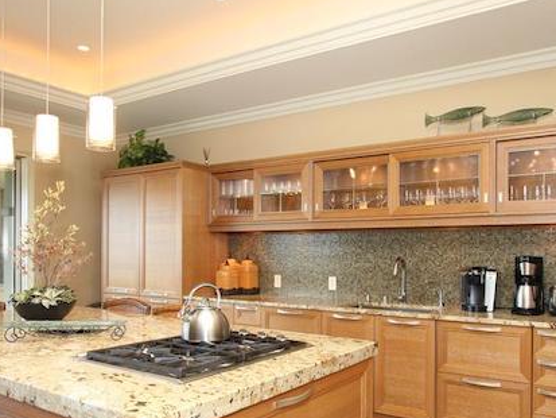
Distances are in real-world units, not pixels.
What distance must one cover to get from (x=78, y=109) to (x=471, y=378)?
4.19 meters

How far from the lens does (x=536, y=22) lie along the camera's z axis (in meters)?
3.19

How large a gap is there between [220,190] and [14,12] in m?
2.09

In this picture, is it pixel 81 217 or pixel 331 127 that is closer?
pixel 331 127

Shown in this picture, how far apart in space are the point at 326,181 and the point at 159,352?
2.67 metres

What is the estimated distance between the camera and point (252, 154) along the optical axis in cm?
507

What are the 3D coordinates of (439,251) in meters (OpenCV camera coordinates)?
(1.23, 0.33, 3.92)

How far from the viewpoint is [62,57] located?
4835mm

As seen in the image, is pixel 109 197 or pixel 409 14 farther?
pixel 109 197

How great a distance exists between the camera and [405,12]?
3269mm

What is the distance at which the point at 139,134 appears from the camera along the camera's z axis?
528 cm

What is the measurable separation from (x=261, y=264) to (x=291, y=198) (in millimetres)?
864

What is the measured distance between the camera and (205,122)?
5.42m

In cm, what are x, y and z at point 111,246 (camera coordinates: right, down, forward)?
(-168, 39, 525)

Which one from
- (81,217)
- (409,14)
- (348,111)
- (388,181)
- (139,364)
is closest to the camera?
(139,364)

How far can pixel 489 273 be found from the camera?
3484 mm

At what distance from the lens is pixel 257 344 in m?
1.89

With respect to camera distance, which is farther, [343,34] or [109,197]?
[109,197]

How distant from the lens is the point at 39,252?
2682mm

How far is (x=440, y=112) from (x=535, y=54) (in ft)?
2.39

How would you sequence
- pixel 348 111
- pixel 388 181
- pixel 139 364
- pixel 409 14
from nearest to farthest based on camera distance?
pixel 139 364 → pixel 409 14 → pixel 388 181 → pixel 348 111

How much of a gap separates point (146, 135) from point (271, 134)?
5.51ft

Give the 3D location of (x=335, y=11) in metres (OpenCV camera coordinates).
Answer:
(0.41, -1.37, 3.78)
